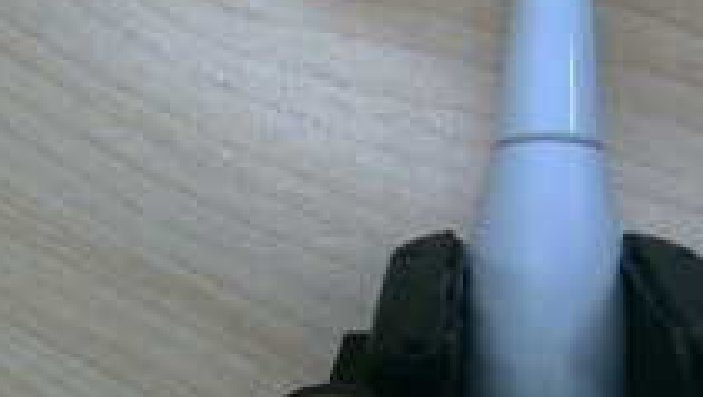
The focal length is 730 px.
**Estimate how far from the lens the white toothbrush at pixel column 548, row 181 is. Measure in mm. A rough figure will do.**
84 millimetres

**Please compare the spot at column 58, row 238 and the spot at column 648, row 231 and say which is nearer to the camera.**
the spot at column 648, row 231

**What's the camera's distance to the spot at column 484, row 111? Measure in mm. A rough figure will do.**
116 millimetres

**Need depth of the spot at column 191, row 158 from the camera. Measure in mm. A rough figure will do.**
125 millimetres

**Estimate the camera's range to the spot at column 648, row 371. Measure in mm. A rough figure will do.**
76 millimetres

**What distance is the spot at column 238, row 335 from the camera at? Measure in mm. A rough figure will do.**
118 millimetres

